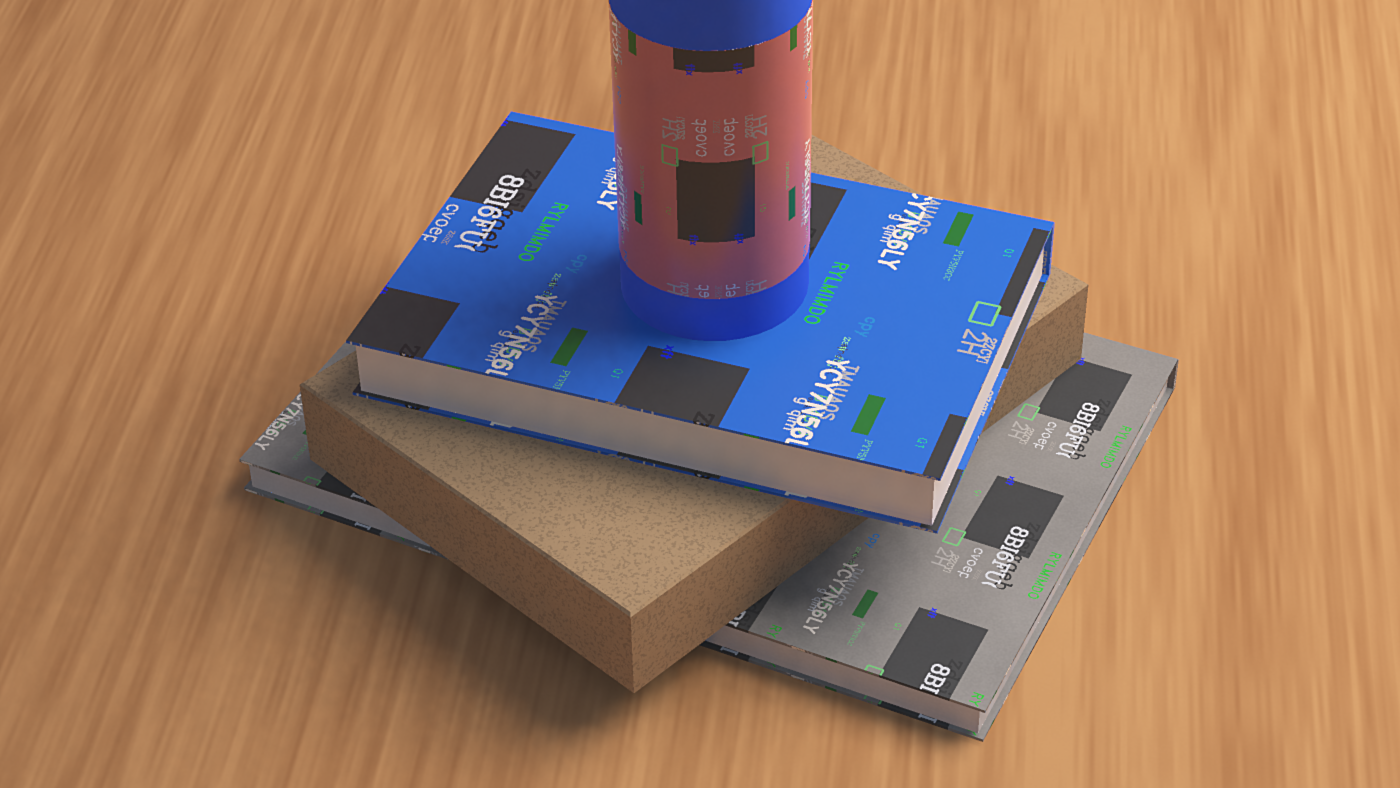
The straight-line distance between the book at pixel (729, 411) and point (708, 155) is 7.0 cm.
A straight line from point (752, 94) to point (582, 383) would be 9.5 cm long.
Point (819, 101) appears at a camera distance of 95.7 cm.
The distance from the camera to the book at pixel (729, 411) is 74.0 cm.
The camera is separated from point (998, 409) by 80.7 cm.
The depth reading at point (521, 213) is 80.8 cm.
